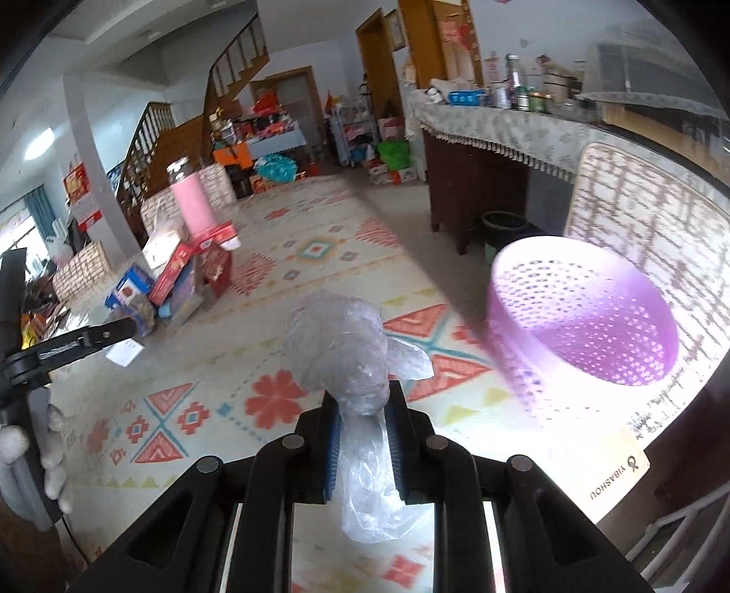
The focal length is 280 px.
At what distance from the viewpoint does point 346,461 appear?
0.10 metres

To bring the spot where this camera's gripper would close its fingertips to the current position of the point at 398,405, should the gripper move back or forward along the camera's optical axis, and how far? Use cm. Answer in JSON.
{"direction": "back", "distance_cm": 3.6}

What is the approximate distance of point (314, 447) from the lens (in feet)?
0.24

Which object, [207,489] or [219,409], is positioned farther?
[219,409]

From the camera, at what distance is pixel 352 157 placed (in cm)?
357.0

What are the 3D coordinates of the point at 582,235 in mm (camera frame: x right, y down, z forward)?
(424, -151, 393)

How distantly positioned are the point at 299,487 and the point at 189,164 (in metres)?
0.63

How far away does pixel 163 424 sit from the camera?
0.654 ft

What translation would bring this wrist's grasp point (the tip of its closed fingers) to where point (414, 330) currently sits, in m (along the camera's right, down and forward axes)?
(0.044, -0.023, 0.100)

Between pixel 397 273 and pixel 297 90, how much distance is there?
5117mm

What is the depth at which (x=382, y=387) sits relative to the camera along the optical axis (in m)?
0.10

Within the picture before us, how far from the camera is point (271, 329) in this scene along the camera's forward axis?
26.6cm

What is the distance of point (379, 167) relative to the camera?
2.82m

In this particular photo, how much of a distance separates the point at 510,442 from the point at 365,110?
423.0cm

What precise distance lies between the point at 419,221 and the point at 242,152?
1942 millimetres

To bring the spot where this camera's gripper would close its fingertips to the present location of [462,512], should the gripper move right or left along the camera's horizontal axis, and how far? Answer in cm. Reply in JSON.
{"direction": "right", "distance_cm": 2.2}

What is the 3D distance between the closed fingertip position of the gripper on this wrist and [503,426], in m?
0.10

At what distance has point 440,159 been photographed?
54.86 inches

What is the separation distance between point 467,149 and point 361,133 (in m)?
2.89

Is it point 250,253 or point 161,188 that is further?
point 161,188

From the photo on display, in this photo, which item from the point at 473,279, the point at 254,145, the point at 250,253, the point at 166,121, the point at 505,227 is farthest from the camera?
the point at 166,121

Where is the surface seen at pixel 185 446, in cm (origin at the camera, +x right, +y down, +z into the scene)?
(-14.5, 10.9, 18.0)

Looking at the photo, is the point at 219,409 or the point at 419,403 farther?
the point at 219,409

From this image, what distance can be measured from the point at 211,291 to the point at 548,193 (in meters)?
1.76

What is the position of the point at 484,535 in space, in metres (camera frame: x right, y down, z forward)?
(0.026, 0.045, 0.040)

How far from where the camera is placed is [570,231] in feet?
1.37

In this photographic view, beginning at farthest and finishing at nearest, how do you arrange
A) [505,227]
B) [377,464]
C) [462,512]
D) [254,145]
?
[254,145] → [505,227] → [377,464] → [462,512]
